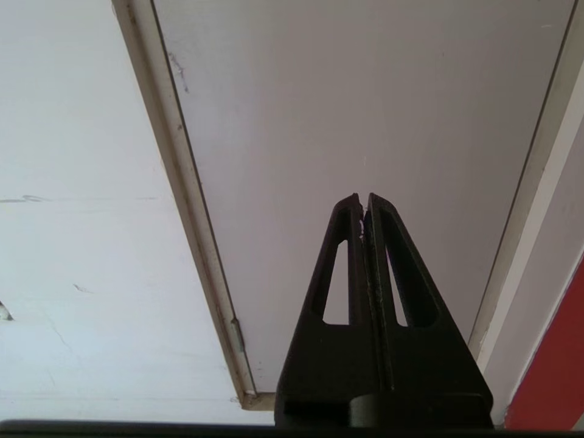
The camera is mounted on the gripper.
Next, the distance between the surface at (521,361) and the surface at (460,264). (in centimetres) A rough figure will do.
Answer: approx. 30 centimetres
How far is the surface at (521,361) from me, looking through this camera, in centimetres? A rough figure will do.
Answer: approx. 79 centimetres
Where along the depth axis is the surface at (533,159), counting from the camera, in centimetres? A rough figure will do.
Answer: approx. 56 centimetres
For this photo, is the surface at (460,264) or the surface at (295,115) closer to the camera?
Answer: the surface at (295,115)
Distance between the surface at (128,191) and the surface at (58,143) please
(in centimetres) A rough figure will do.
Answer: approx. 11 centimetres
